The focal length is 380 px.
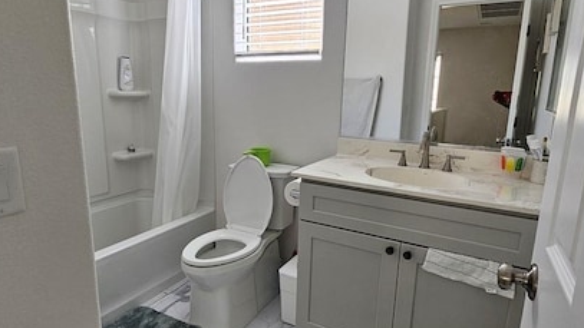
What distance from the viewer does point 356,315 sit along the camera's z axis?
5.51 feet

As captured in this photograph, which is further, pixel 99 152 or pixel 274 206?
pixel 99 152

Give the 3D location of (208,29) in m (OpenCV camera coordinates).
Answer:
(-0.55, -0.89, 2.47)

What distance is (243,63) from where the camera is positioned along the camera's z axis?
7.89 ft

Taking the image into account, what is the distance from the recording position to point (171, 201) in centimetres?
246

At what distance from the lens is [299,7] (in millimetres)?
2204

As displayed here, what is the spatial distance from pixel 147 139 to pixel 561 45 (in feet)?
8.59

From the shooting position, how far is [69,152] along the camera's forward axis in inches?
28.1

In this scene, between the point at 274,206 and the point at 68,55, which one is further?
the point at 274,206

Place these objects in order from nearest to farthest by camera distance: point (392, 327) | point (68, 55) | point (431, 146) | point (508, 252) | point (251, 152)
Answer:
point (68, 55)
point (508, 252)
point (392, 327)
point (431, 146)
point (251, 152)

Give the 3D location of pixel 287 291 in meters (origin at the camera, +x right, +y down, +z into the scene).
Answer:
(-0.03, 0.69, 2.01)

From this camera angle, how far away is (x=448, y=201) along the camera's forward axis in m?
1.40

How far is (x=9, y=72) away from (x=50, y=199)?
236mm

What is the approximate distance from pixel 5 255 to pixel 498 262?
1441mm

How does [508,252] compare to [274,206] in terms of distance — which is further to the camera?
[274,206]

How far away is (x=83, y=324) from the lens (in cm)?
78

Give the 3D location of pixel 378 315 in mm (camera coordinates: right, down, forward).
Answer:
(367, 656, 1626)

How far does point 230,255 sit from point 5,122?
1.43 meters

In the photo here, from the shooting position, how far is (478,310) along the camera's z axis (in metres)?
1.42

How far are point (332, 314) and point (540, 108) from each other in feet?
4.26

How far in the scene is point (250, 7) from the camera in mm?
2347

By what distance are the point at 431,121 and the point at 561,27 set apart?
63cm

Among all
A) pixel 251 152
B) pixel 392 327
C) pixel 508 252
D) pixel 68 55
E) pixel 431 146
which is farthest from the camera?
pixel 251 152
